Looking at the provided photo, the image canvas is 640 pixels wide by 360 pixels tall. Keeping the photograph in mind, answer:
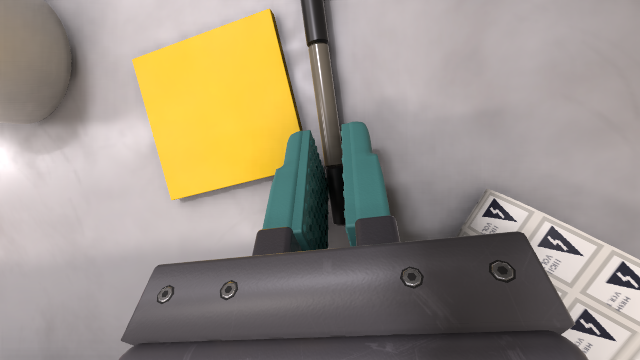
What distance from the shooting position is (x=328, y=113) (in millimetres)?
133

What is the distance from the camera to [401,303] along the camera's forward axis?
0.184 ft

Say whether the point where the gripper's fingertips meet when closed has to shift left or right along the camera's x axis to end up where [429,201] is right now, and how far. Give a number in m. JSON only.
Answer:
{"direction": "right", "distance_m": 0.051}

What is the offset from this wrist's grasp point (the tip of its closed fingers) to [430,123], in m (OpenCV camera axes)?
(0.050, -0.019, 0.010)

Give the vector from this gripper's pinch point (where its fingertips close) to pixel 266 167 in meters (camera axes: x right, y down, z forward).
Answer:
(-0.036, 0.003, 0.019)

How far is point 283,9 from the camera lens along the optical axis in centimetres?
14.7

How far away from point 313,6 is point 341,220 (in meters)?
0.103

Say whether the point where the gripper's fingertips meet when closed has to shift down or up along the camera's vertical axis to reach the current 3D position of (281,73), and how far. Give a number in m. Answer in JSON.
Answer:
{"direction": "up", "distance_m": 0.045}

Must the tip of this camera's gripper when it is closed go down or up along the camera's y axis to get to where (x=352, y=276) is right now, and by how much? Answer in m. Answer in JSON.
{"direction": "down", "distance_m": 0.032}

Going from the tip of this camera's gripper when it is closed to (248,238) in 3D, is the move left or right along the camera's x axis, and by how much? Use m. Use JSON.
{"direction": "left", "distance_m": 0.049}

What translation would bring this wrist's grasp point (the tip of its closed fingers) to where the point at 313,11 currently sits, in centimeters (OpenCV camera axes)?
(-1.0, -6.9, -0.2)

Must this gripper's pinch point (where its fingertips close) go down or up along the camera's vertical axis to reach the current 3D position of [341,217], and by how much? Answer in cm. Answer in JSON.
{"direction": "down", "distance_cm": 2.9}

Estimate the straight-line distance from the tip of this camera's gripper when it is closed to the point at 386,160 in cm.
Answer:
3.2

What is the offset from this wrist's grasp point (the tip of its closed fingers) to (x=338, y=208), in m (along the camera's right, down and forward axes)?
(0.002, 0.025, 0.007)

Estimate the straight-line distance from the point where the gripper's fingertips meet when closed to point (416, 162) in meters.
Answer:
0.045

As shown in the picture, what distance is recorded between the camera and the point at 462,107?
137 millimetres

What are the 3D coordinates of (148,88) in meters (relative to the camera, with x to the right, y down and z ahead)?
(-0.098, -0.052, 0.158)

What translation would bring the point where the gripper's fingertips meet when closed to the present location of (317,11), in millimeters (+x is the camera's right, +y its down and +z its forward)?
(-8, -69, -1)
